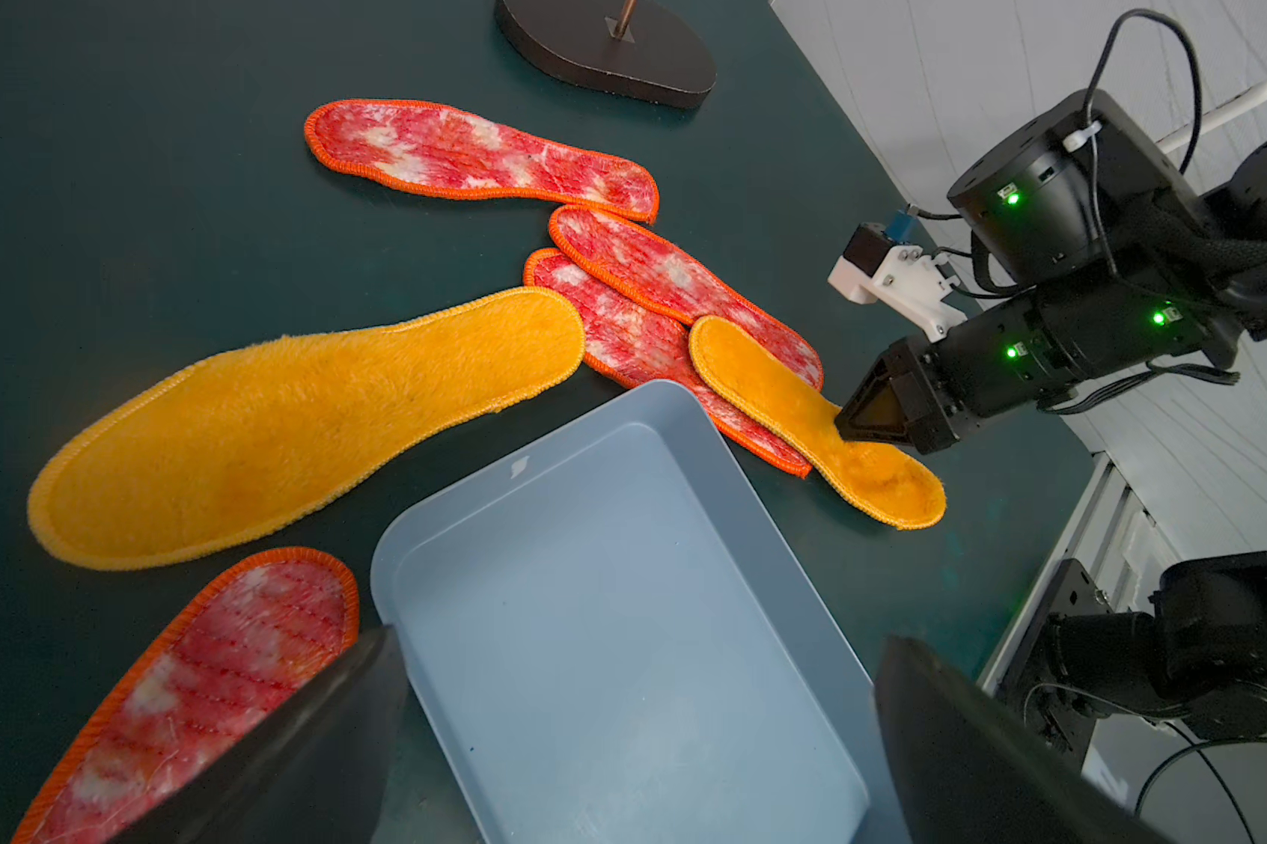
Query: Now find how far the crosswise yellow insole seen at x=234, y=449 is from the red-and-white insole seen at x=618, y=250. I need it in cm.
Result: 23.9 cm
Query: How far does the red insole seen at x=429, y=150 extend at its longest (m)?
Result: 0.237 m
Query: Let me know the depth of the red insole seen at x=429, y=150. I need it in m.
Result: 0.325 m
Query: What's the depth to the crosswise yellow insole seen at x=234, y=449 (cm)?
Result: 21.5 cm
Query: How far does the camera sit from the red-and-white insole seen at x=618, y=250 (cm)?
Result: 35.5 cm
